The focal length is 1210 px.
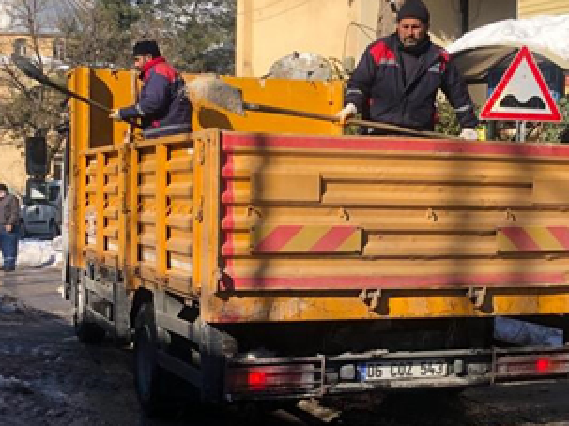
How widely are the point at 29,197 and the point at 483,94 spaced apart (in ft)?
58.2

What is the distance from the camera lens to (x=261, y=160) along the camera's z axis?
672 centimetres

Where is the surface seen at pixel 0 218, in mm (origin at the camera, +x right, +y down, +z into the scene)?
(-5287, 108, 23110)

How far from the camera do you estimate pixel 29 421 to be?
344 inches

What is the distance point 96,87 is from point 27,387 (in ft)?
10.0

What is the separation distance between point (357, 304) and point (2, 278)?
16.1m

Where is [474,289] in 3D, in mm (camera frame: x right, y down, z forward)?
(1146, 466, 7221)

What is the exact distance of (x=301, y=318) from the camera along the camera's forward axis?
6898mm

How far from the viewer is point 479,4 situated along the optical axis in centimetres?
2619

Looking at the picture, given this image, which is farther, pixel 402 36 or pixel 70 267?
pixel 70 267

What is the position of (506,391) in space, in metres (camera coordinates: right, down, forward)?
(1.79, 1.45, 9.66)

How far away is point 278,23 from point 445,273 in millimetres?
23327

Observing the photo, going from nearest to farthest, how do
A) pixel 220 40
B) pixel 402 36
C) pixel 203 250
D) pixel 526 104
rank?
pixel 203 250
pixel 402 36
pixel 526 104
pixel 220 40

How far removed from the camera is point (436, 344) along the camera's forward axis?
7633 millimetres

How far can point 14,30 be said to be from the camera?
2550 inches

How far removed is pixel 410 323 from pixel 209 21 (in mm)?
48881

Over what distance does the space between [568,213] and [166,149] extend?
257 centimetres

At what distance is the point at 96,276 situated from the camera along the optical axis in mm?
10338

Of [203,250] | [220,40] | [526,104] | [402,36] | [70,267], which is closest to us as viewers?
[203,250]

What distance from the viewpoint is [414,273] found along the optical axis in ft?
23.2

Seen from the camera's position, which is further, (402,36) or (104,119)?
(104,119)

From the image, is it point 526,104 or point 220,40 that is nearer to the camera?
point 526,104

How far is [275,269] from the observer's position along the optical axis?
6.81m
